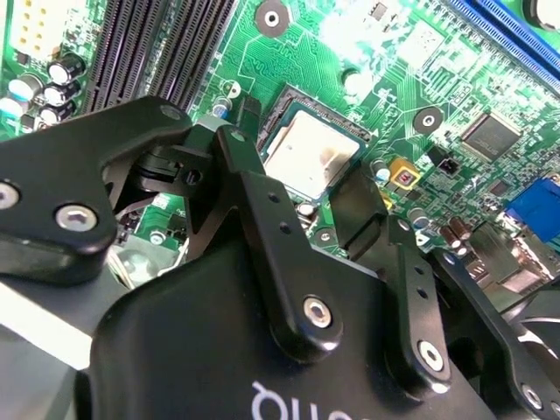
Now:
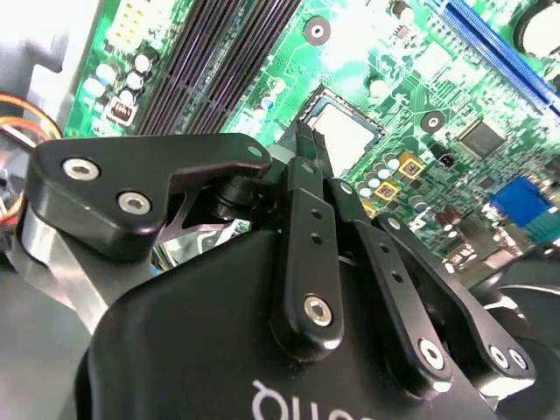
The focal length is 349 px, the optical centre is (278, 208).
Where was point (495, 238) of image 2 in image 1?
[514, 253]
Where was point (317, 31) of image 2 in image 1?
[271, 18]
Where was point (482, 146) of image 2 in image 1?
[492, 146]
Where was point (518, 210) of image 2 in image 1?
[541, 220]
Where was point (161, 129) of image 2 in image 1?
hidden
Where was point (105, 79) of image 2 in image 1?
[23, 96]
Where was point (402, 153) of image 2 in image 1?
[394, 160]
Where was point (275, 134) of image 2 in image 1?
hidden
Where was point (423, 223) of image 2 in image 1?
[427, 239]
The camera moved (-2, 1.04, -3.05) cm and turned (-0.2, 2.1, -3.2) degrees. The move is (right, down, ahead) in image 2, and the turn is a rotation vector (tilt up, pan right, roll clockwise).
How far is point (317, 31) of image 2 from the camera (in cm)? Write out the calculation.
Match in image 1: (271, 18)
Lens distortion: small
With the camera's turn undone = (271, 18) rotated by (0.2, -2.1, 3.2) degrees = (269, 16)
Shift in x = 269 - 317 = -48 px
Pixels from centre = 269 - 278 = -9 px
Depth = (focal length * move right - pixels from centre * move ahead) / shift = (349 * (-2) - (-9) * (-3.05)) / (-48) = (-698 - 27.45) / (-48) = -725.45 / (-48) = 15.1 cm
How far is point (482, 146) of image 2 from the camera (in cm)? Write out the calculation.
Match in image 1: (492, 146)
Lens distortion: small
With the camera's turn undone = (492, 146) rotated by (0.2, -2.1, 3.2) degrees = (478, 158)
Shift in y = 158 - 146 = 12 px
Pixels from centre = 158 - 208 = -50 px
Depth = (focal length * move down - pixels from centre * move ahead) / shift = (349 * 1.04 - (-50) * (-3.05)) / 12 = (362.96 - 152.5) / 12 = 210.46 / 12 = 17.5 cm
